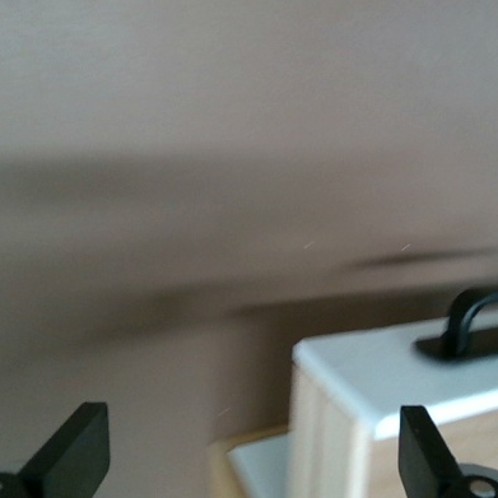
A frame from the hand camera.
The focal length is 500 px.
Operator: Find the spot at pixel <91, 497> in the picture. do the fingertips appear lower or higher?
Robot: Higher
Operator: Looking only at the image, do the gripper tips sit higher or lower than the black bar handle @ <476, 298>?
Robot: Lower
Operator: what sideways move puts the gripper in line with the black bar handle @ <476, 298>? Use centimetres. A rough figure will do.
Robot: Right by 12 centimetres
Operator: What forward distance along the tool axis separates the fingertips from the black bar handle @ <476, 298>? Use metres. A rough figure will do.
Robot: 0.11 metres
